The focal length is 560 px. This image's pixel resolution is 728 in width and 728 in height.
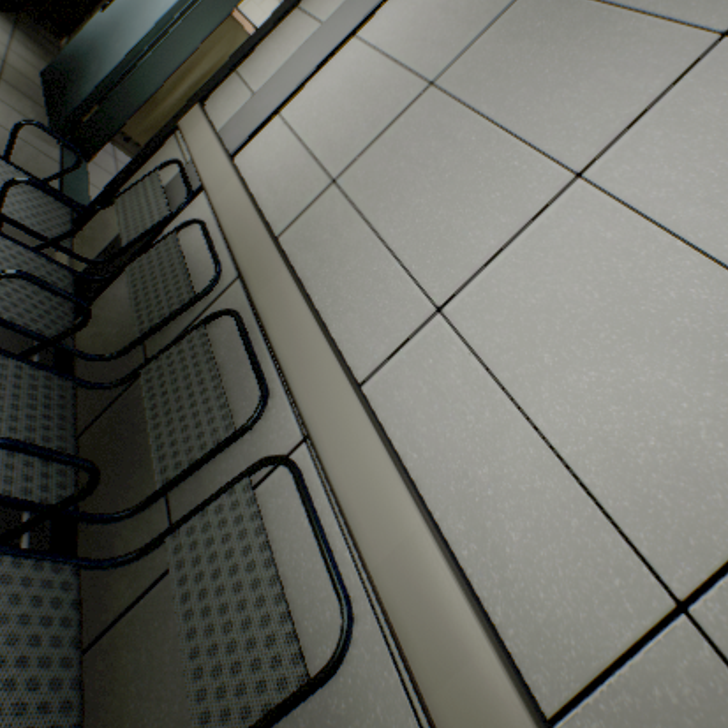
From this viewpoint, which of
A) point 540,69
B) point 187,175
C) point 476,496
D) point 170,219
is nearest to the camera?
point 476,496

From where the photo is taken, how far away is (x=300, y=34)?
2.75m

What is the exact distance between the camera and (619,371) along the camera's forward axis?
1.06 m

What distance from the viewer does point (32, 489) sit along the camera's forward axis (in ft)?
5.01

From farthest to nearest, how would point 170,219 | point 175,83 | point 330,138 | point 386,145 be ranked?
point 175,83 → point 170,219 → point 330,138 → point 386,145

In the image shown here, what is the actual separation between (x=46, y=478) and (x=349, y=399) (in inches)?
31.1

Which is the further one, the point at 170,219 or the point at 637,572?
the point at 170,219

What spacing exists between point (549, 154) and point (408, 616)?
44.5 inches

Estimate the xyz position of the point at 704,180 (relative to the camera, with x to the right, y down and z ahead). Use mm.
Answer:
(729, -392, 1087)

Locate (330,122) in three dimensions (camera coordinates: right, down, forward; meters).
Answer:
(-0.13, -0.97, 2.18)

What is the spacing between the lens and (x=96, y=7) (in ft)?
22.6

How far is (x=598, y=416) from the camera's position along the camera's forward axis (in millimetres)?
1059

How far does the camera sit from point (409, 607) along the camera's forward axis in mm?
1118

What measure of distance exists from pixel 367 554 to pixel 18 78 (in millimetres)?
5536

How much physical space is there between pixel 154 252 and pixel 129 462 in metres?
0.86

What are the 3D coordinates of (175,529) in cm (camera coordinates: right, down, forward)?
(-45, 39, 153)

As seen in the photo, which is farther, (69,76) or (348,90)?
(69,76)

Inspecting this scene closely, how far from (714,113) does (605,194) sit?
296mm

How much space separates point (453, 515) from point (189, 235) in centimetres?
183

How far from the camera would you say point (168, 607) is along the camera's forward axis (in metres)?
1.62

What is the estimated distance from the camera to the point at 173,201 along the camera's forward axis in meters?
2.70

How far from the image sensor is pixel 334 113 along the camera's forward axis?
2188 millimetres

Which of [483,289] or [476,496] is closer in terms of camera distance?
[476,496]
